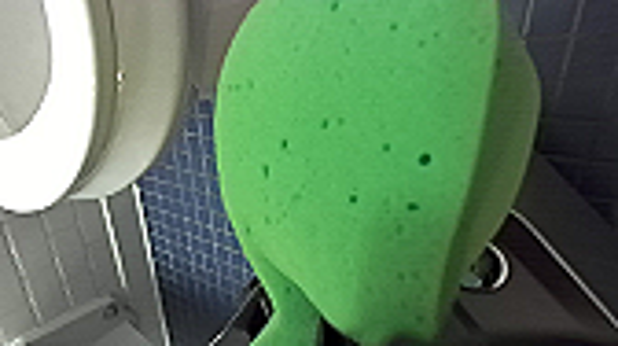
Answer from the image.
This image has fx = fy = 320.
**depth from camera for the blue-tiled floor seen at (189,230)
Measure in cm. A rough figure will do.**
Close to 96 centimetres.

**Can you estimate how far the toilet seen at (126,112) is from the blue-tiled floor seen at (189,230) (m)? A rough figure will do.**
That's roughly 0.76 metres.

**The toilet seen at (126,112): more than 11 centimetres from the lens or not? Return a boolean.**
True

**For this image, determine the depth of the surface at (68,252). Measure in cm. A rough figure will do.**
90 centimetres from the camera.

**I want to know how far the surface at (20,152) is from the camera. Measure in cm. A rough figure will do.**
It's 31 centimetres away.

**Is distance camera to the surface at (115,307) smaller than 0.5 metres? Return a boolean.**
False

